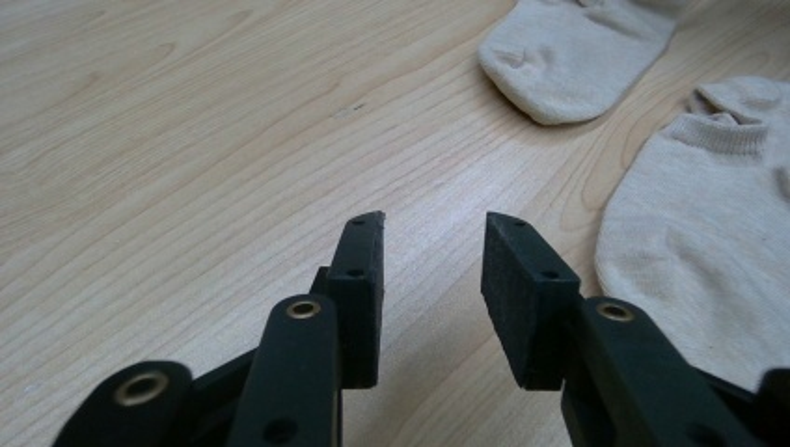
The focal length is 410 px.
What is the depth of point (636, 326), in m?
0.065
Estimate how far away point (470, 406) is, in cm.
12.4
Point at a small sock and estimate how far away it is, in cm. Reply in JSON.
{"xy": [569, 51], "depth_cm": 21.8}
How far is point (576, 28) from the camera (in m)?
0.229
